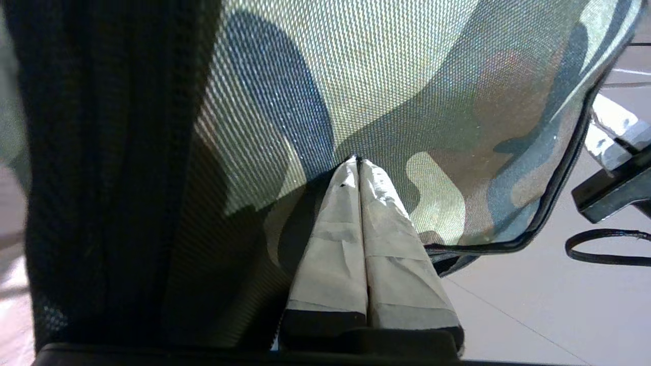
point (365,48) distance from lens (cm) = 11
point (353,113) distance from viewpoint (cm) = 13
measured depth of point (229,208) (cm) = 10
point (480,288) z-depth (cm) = 75
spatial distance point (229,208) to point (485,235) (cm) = 22
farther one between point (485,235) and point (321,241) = point (485,235)
